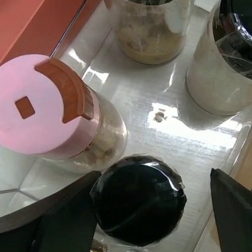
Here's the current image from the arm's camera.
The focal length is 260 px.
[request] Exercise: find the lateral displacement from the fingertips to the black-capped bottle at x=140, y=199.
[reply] left: 6 millimetres
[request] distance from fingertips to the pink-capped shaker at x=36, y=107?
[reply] 71 millimetres
